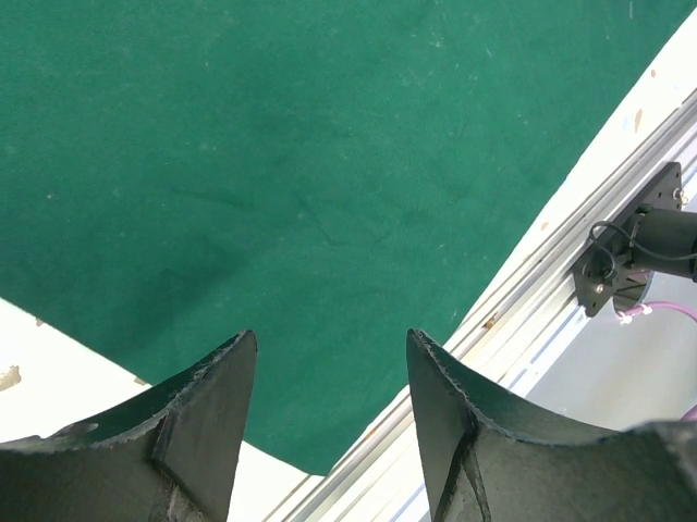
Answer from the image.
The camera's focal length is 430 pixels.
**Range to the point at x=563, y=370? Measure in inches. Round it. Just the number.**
17

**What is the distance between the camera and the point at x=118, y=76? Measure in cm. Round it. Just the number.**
16

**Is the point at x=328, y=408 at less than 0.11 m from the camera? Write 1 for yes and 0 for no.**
0

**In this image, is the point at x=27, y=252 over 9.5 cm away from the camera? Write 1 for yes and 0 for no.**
1

